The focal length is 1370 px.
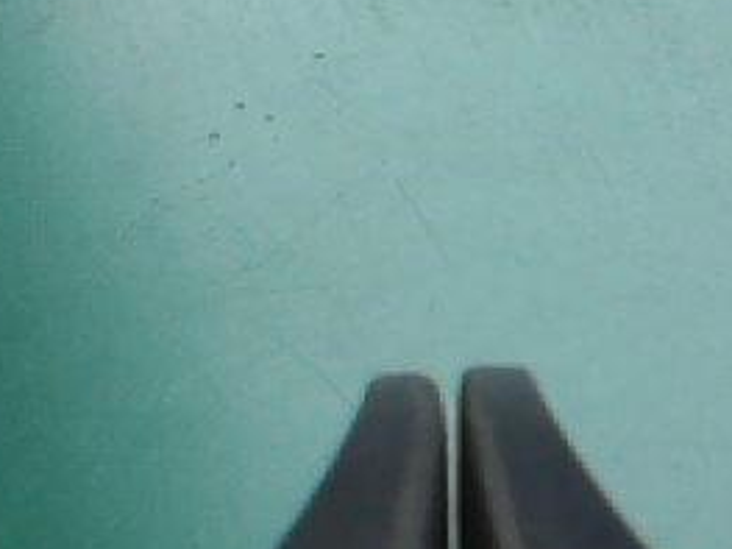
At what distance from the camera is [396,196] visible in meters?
0.38

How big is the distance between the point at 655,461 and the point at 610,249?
0.06 metres

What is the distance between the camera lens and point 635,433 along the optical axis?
334 mm

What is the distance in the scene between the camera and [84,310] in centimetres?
37.1

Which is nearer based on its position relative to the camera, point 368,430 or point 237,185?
point 368,430

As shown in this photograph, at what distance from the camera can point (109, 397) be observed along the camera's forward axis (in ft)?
1.16

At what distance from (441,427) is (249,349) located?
255mm

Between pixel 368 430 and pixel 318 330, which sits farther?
pixel 318 330

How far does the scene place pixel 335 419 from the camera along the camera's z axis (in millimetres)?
344

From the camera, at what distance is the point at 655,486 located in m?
0.33

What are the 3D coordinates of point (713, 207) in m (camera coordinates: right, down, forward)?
(0.095, -0.018, 0.371)

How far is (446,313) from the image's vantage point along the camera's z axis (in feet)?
1.18

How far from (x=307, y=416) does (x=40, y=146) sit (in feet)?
0.41

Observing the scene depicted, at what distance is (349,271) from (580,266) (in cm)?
6.1

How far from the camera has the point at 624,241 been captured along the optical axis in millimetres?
367

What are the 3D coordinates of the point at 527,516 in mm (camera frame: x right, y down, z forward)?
(11, 16, 92)

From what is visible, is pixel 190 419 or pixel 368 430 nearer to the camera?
pixel 368 430

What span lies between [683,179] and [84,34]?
193 mm

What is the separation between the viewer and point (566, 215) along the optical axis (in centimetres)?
37.4

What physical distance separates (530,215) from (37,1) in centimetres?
18.3

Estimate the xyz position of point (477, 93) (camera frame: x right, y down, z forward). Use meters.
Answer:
(0.033, -0.054, 0.404)
